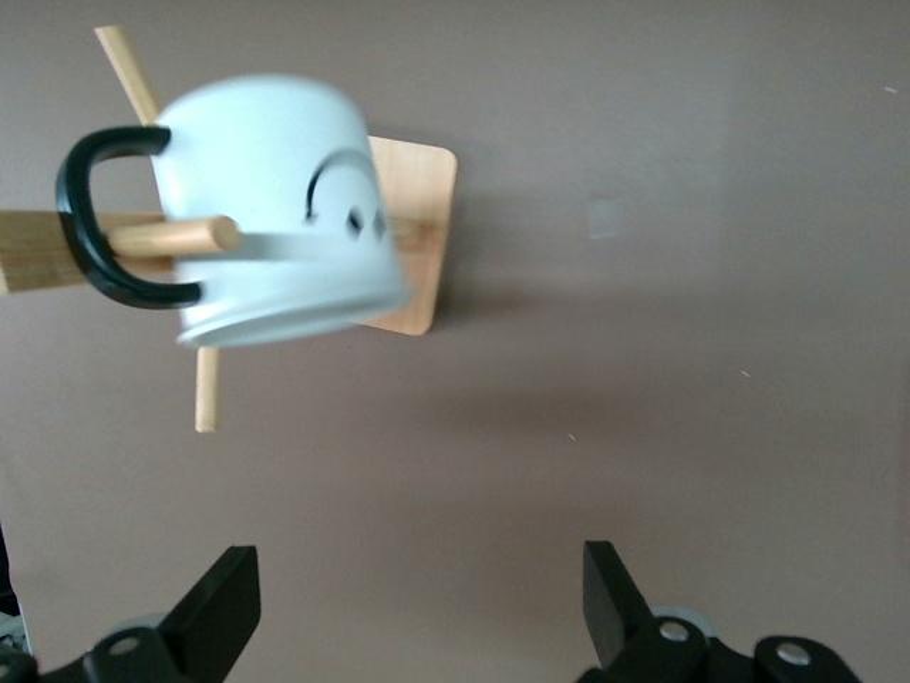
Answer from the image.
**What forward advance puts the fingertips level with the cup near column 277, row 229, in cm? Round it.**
Around 4 centimetres to go.

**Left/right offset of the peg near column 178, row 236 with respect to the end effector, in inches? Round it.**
Probably 3 inches to the left.

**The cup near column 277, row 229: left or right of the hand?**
My answer: left.

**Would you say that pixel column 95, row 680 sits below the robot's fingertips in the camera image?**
Yes.

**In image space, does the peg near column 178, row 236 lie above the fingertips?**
Yes.

